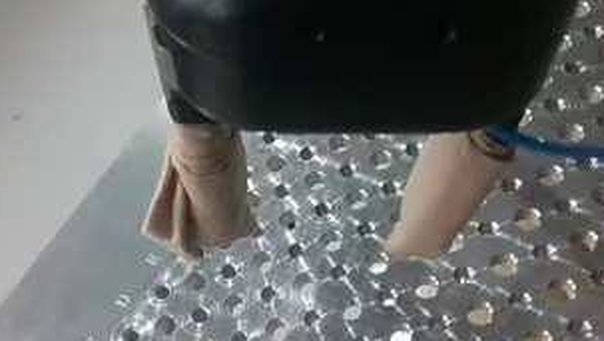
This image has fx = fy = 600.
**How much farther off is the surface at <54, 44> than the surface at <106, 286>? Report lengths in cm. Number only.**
110.4

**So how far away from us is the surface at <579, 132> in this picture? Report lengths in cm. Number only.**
23.4

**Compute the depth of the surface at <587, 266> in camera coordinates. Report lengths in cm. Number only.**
20.9

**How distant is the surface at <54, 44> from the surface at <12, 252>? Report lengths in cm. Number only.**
49.2

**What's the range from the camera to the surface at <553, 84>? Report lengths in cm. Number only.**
24.8

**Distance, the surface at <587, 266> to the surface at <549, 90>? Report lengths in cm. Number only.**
7.5

